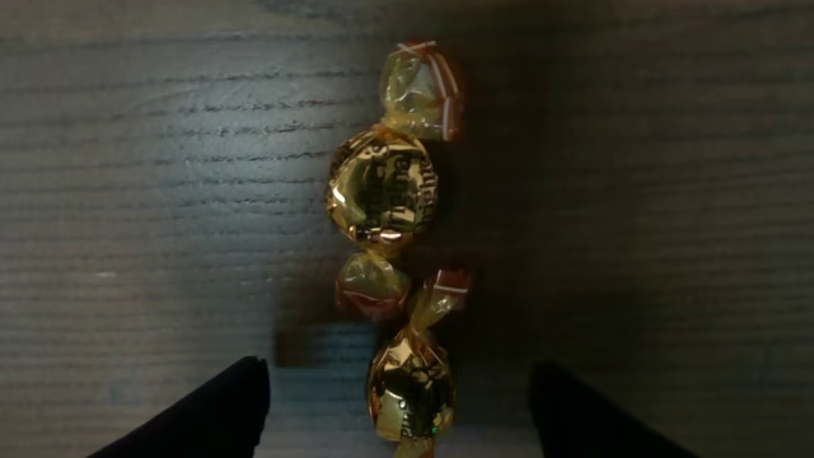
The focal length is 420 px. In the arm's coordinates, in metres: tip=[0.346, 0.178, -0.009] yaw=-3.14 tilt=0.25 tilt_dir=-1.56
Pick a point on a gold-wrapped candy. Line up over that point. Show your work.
Gold-wrapped candy: at (411, 386)
Spot straight below the gripper: (405, 360)
Gap right in the image ≈ 0.001 m
Gap up in the image ≈ 0.002 m
Image right, in the arm's axes = (cos(yaw), sin(yaw)) = (cos(-3.14), sin(-3.14)) = (-1.000, -0.002)
Image up, in the arm's axes = (-sin(yaw), cos(yaw)) = (0.002, -1.000)
Move = gap right · image right + gap up · image up = 0.001 · (-1.000, -0.002) + 0.002 · (0.002, -1.000) = (-0.001, -0.002) m
Target = tip + move = (0.346, 0.178) + (-0.001, -0.002) = (0.345, 0.176) m
Length of the move = √((-0.001)² + (-0.002)²) = 0.002 m
Lined up already (within 0.02 m)? 0.002 < 0.02, so yes
